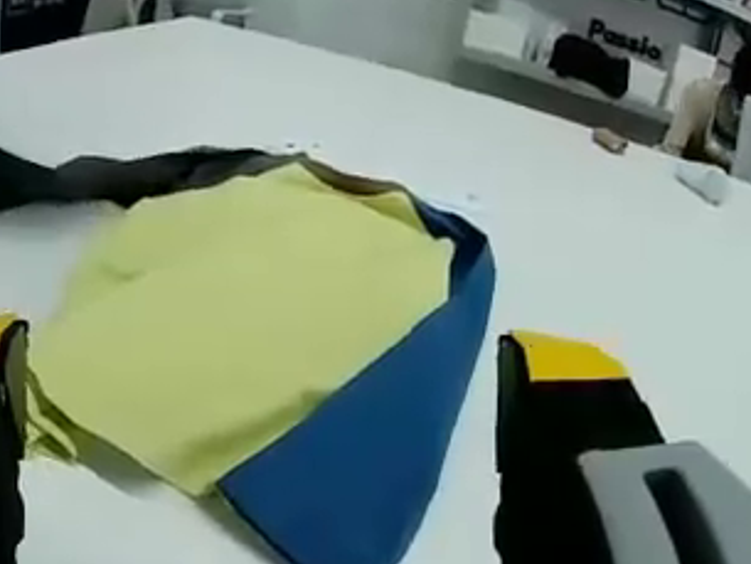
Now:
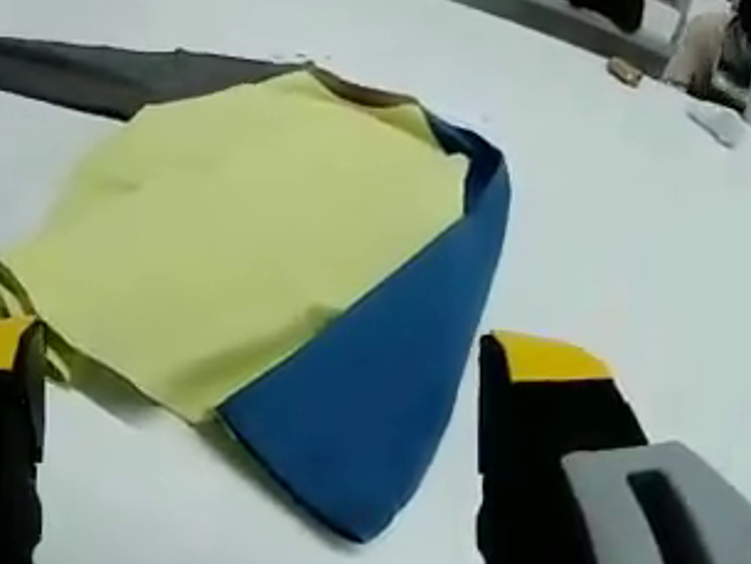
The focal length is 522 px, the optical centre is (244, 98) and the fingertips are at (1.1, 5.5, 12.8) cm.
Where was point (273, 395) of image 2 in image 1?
[270, 470]
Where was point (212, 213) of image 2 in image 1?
[210, 302]
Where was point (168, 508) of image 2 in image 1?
out of view
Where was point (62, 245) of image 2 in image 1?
[67, 330]
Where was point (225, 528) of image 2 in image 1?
out of view
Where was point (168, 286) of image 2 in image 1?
[168, 371]
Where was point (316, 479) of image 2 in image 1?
[311, 544]
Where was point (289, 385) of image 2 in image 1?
[285, 460]
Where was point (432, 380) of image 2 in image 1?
[418, 454]
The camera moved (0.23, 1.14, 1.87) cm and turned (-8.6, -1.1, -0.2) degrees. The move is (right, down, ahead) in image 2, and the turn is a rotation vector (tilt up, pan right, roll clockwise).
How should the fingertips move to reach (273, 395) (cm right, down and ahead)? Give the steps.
In image 1: (270, 470)
Lens distortion: too large to triangulate
Depth ≈ 19.5 cm
Right of the camera ≈ 1.2 cm
Down from the camera ≈ 12.6 cm
Offset = (right, down, depth) − fingertips = (1.2, 12.6, 19.5) − (1.1, 5.5, 12.8) = (0.1, 7.1, 6.7) cm
Between the fingers? no
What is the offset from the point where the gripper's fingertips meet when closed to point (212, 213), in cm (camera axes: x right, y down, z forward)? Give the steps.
In image 1: (210, 302)
Lens distortion: small
Without the rotation = (210, 302) rotated by (8.6, 1.1, 0.2) degrees = (221, 216)
Shift in x = 221 − 212 = 9 px, too small to triangulate
Depth ≈ 30.7 cm
Right of the camera = (x − centre x) × depth ÷ focal length = (212 − 244) × 30.7 ÷ 522 = -1.9 cm
Down from the camera = (y − centre y) × depth ÷ focal length = (213 − 98) × 30.7 ÷ 522 = 6.8 cm
Offset = (right, down, depth) − fingertips = (-1.9, 6.8, 30.7) − (1.1, 5.5, 12.8) = (-3.0, 1.3, 17.9) cm
Between the fingers? no
